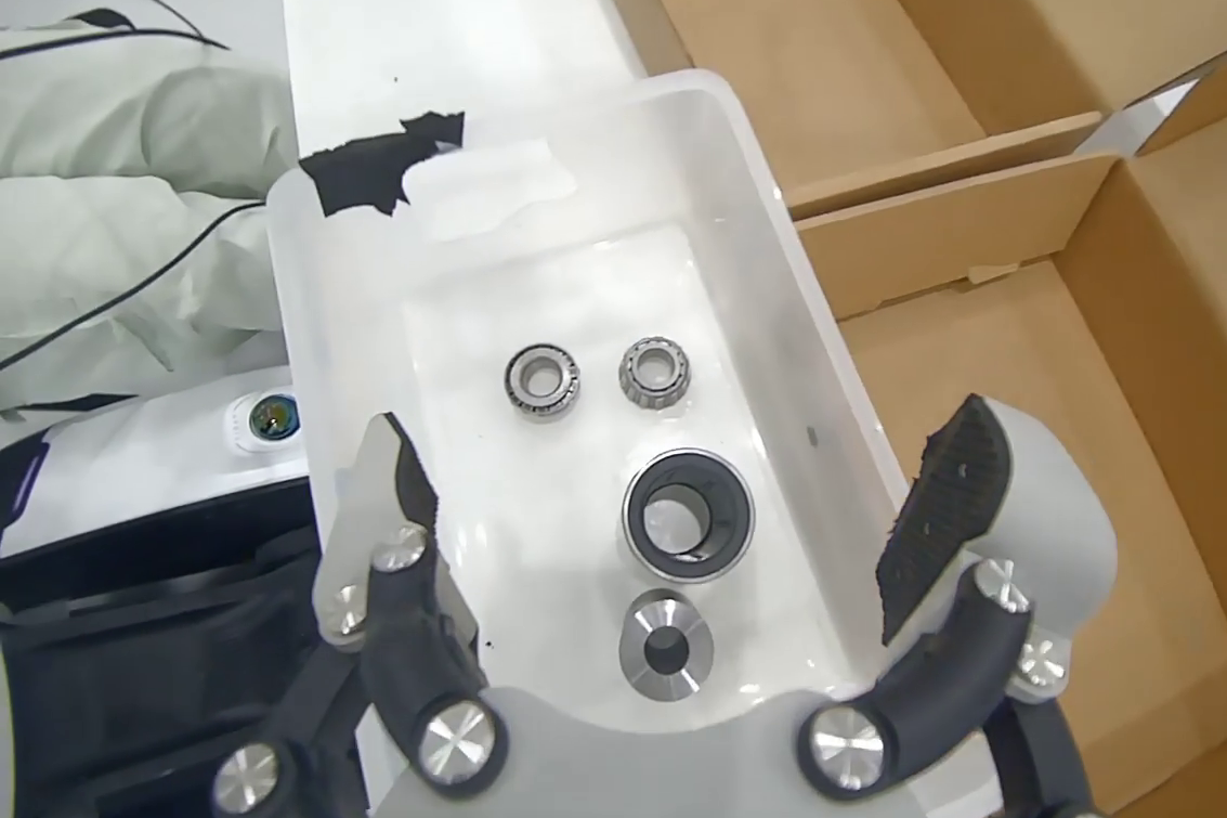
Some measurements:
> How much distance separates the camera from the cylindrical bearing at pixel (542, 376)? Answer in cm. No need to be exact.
about 27cm
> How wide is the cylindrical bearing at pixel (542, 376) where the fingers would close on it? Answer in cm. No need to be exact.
about 4cm
